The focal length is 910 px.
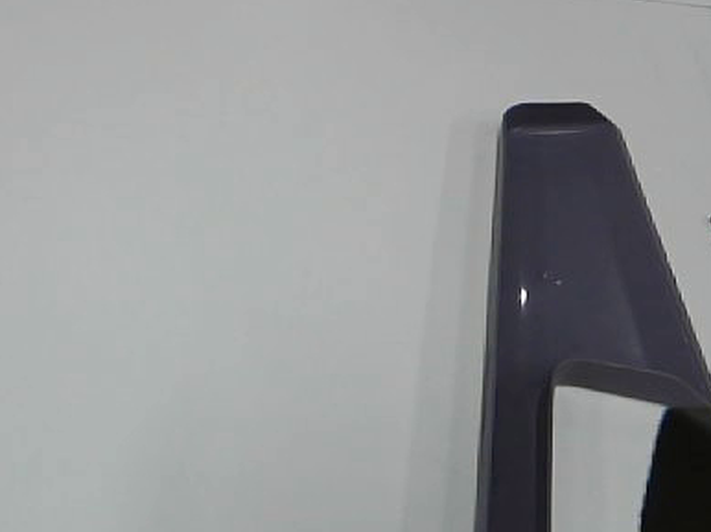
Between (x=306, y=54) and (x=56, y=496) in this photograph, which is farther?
(x=306, y=54)

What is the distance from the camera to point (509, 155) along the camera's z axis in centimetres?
54.6

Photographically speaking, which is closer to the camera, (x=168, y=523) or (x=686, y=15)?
(x=168, y=523)

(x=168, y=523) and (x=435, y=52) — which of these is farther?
(x=435, y=52)

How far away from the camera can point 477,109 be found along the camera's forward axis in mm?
573

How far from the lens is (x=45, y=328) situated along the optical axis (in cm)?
43.2

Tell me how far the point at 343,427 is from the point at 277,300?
7.7cm

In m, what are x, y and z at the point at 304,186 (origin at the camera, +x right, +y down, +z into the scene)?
(-0.029, -0.045, 0.513)

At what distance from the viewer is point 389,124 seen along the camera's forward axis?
1.820 feet

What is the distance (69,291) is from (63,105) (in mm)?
140

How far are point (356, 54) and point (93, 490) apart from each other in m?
0.334

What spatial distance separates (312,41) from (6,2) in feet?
0.669

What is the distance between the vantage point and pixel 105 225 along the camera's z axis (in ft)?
1.565

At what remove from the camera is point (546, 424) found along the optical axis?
1.394ft

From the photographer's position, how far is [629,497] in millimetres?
418

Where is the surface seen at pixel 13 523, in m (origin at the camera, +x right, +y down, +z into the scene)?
(-0.141, 0.106, 0.372)

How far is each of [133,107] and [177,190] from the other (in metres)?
0.074

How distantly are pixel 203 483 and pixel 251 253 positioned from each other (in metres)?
0.131

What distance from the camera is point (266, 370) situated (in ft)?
1.422

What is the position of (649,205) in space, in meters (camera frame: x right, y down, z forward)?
(0.168, -0.035, 0.539)

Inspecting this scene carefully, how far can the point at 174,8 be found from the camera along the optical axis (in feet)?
1.967
